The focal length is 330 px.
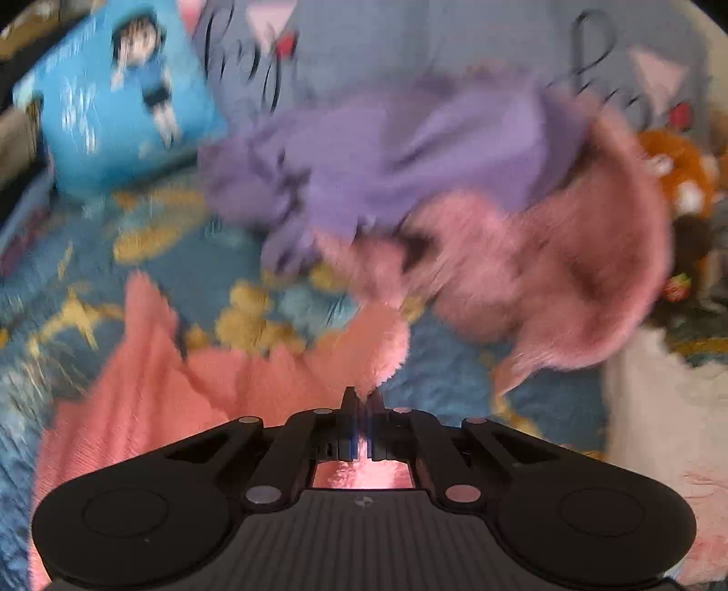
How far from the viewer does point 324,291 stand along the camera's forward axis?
26.8cm

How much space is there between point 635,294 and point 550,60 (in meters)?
0.377

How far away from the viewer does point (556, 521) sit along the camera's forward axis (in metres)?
0.043

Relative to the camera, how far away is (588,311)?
0.187 meters

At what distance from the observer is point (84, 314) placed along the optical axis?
238mm

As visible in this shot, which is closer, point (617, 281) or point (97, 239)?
point (617, 281)

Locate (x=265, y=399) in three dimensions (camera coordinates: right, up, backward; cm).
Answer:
(-6.1, -5.0, -19.7)

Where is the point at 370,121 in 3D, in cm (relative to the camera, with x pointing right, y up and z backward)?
(0.5, 15.9, -24.3)

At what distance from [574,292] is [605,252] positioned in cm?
3.8

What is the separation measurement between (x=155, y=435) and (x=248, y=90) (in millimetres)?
532

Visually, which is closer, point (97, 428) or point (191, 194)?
point (97, 428)

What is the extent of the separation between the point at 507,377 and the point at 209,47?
67.9 centimetres

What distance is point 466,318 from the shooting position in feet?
0.813

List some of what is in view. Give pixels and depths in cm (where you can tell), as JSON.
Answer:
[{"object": "orange plush toy", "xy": [678, 172]}, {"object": "pink towel", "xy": [181, 400], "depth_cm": 18.7}]

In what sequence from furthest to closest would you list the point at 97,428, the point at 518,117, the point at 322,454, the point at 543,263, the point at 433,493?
the point at 543,263
the point at 518,117
the point at 97,428
the point at 322,454
the point at 433,493

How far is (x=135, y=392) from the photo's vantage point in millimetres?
184

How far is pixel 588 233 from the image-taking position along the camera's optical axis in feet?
0.655

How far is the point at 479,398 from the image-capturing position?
0.703ft
